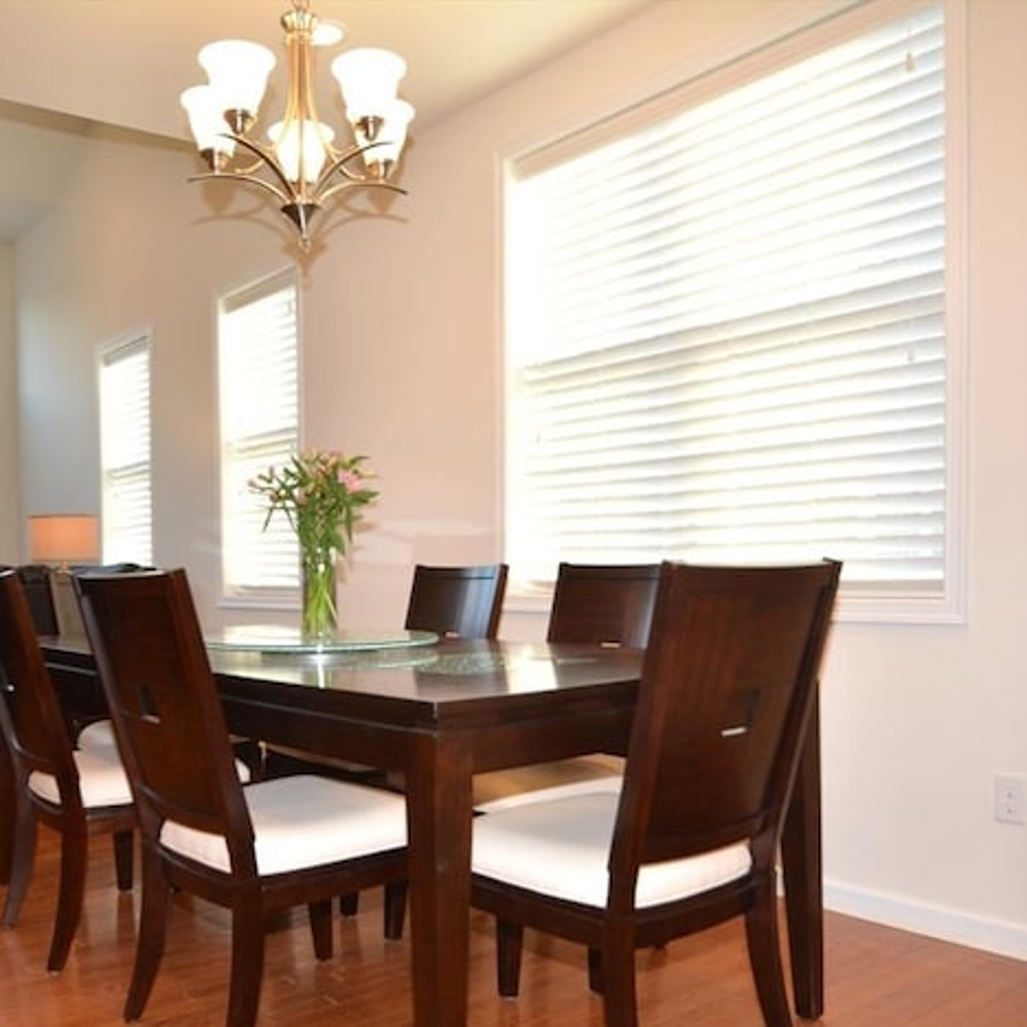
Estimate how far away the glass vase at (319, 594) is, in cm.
257.4
